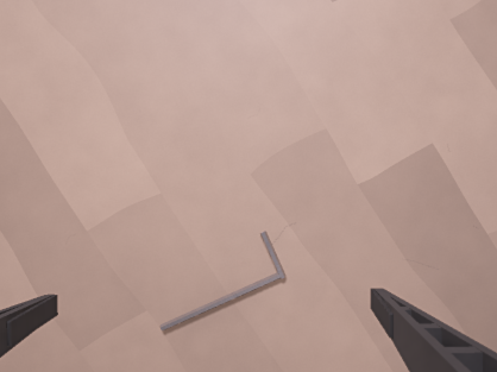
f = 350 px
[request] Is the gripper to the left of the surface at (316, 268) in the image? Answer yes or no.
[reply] yes
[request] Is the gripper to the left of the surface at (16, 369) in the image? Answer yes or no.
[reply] no
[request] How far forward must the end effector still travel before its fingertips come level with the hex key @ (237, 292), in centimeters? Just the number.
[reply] 9.8
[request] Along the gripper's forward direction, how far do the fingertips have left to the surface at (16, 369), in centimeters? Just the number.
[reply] 10.3
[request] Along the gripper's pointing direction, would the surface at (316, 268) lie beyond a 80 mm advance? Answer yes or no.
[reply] yes
